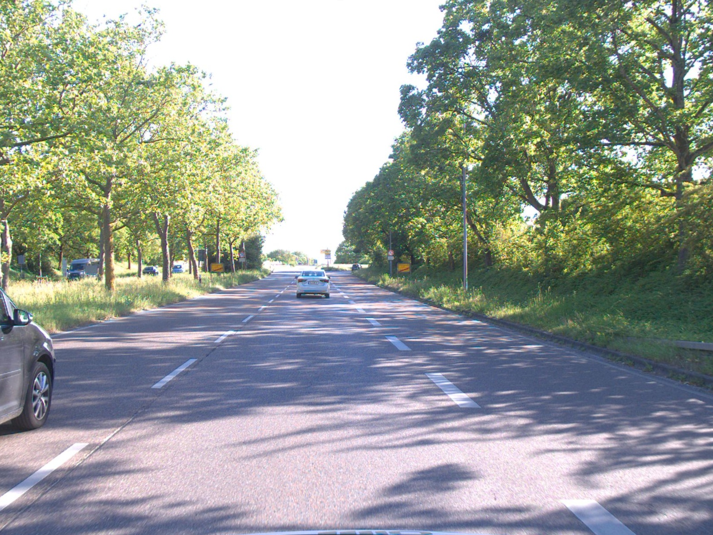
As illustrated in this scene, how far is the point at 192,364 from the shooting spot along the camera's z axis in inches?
480

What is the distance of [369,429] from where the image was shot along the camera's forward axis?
288 inches

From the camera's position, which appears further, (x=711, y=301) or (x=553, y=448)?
(x=711, y=301)

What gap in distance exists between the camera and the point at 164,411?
805cm

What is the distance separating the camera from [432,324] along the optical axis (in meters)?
22.2

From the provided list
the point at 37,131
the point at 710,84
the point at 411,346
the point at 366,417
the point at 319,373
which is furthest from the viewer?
the point at 37,131

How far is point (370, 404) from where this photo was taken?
28.7 ft

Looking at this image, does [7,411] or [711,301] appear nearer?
[7,411]

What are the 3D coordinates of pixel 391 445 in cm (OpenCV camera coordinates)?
(32, 154, 657)

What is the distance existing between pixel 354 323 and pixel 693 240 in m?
9.85

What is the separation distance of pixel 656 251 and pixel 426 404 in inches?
618

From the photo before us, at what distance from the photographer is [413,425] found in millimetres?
7511

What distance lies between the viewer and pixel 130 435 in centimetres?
699

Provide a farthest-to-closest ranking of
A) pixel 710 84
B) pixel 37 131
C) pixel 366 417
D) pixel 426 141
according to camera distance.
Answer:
pixel 426 141
pixel 37 131
pixel 710 84
pixel 366 417

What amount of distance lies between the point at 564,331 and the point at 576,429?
992 centimetres

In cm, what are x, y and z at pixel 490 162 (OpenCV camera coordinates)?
(479, -358, 2589)

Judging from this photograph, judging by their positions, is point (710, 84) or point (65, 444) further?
point (710, 84)

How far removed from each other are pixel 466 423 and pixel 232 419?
251cm

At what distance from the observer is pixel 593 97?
2139cm

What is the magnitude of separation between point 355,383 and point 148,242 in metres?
49.9

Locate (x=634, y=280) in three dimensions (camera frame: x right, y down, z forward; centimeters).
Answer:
(852, 38, 2231)

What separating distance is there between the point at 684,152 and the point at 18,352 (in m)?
17.8

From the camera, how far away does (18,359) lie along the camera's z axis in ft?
20.3
